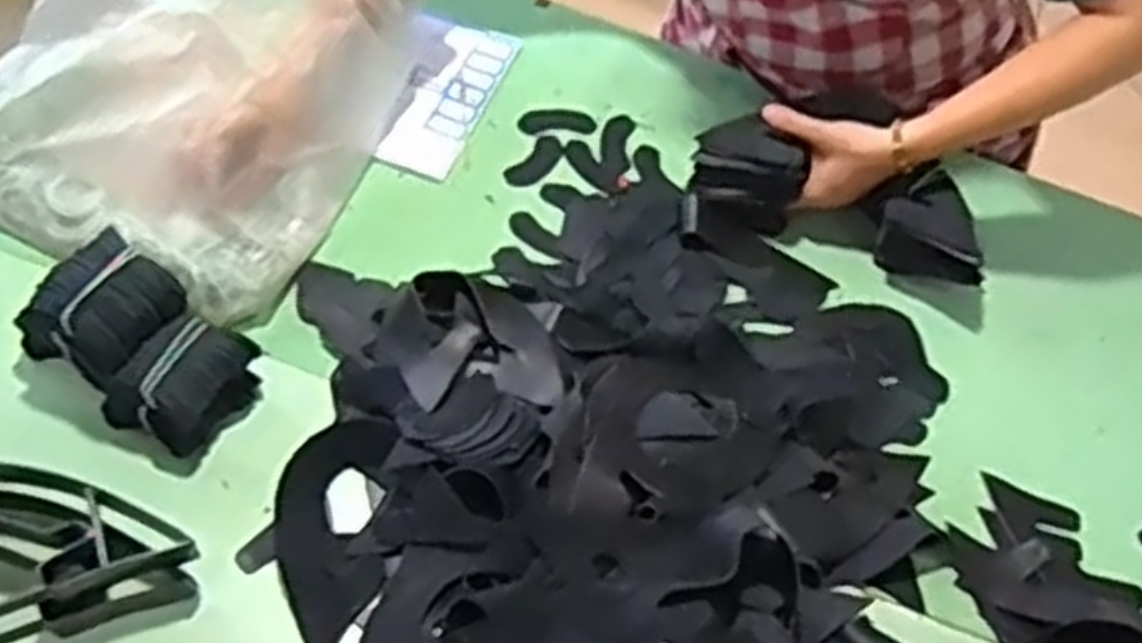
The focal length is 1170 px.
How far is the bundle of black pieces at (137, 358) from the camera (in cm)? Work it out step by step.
Edges: (50, 272), (231, 424)
Real size ≈ 17.7 cm
Apparent size = √((231 − 50)² + (424 − 272)²) = 236 px
Depth = focal length × real size / apparent size = 1170 × 17.7 / 236 = 87.8 cm
